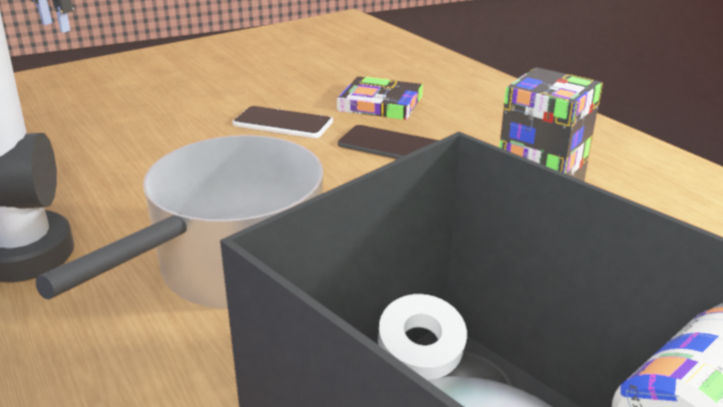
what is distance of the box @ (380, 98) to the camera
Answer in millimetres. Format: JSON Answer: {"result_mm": 1224}
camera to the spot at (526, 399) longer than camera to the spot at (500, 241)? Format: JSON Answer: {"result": false}
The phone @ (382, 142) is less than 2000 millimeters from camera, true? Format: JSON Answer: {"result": true}
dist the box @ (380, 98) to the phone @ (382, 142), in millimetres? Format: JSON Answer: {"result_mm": 137}
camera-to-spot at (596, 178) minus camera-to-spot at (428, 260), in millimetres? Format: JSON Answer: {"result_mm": 343}
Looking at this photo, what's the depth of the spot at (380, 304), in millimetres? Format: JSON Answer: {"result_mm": 665}
